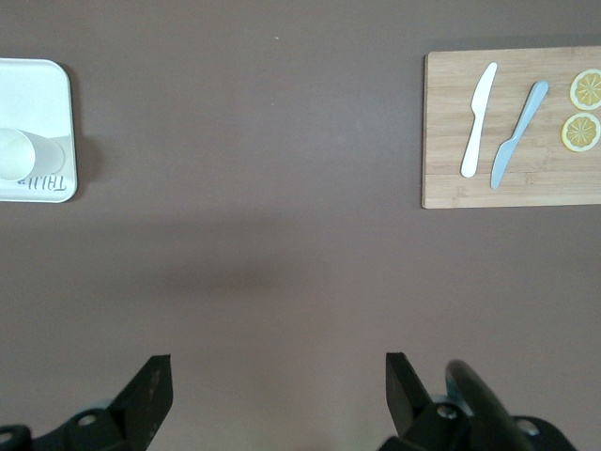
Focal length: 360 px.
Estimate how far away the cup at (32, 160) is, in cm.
55.3
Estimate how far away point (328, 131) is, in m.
0.578
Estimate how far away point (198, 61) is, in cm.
56.2
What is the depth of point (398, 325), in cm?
63.2
